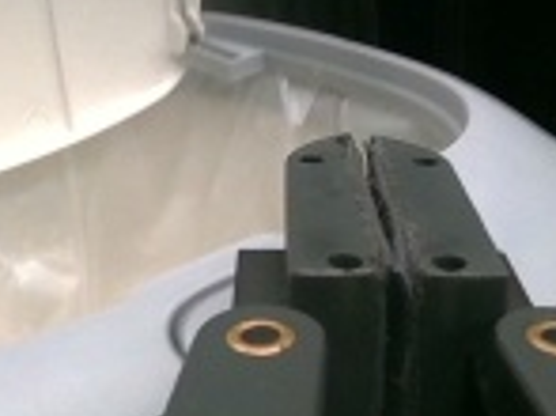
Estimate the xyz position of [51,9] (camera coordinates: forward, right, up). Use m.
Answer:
(0.228, -0.064, 0.056)

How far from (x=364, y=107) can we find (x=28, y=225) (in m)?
0.11

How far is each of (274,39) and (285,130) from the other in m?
0.03

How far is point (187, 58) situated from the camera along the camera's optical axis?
253 mm

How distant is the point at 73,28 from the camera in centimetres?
23.4

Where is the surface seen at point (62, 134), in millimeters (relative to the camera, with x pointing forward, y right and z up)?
(240, -63, 22)

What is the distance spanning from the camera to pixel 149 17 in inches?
9.68

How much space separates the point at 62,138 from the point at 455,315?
18.0cm

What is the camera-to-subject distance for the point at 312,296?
0.08 metres

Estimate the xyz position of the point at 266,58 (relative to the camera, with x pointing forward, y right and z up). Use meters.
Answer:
(0.238, -0.003, 0.044)

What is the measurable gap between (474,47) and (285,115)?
152.0 centimetres

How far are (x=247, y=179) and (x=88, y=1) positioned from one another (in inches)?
2.83

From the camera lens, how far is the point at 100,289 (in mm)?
270

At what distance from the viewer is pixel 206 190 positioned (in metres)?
0.27

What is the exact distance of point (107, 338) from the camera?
10.5 cm

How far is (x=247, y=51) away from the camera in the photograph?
0.24m

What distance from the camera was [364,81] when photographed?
0.21 m

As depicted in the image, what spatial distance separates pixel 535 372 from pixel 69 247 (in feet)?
0.69
